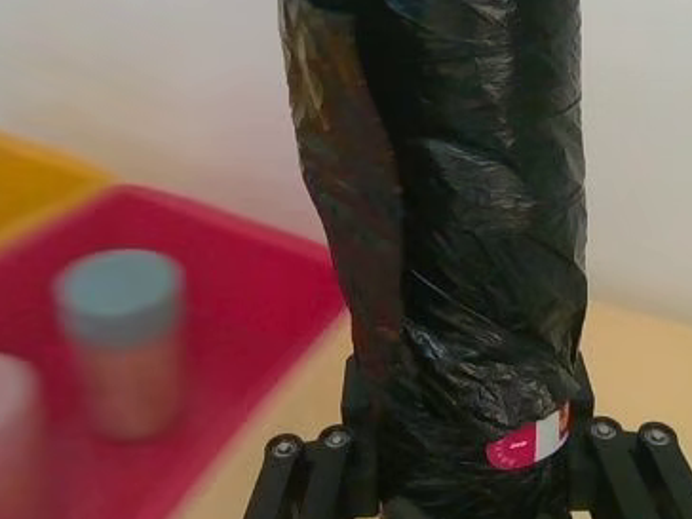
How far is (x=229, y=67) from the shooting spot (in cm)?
44.2

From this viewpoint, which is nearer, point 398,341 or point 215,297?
point 398,341

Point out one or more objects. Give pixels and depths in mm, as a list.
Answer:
- garbage bag (459, 249): 111 mm

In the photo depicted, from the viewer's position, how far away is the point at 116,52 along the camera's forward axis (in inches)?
19.53

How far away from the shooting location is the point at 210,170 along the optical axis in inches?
19.46

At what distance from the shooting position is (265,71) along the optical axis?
0.426 metres

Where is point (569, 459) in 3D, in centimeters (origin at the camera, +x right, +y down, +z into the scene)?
(4.3, 3.8, 14.2)

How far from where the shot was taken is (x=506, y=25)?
92mm

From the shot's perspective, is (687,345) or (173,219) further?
(173,219)

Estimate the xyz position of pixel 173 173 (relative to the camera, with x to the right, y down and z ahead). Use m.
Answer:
(-0.115, -0.059, 0.518)

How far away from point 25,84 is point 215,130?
192mm

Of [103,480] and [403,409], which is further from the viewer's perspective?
[103,480]

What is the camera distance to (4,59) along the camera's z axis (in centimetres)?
57.4

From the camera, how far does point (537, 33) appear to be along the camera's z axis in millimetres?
94

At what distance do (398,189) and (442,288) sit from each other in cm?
1.8

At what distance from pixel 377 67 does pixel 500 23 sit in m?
0.017

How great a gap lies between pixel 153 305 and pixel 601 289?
0.695ft

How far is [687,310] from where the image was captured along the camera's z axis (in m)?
0.343
